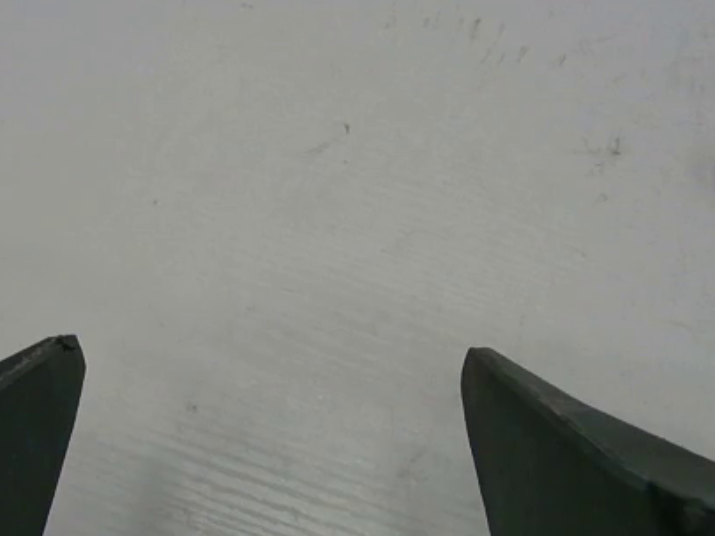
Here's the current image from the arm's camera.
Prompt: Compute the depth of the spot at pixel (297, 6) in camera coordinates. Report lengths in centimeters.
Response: 28 cm.

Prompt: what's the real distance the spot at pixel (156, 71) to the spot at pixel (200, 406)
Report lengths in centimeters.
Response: 14 cm.

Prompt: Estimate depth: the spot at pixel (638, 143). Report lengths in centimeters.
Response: 26 cm.

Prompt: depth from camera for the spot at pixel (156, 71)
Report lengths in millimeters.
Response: 263 mm.

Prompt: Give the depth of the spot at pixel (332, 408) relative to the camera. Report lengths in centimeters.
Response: 20 cm.

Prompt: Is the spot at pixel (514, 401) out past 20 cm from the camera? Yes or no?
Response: No.

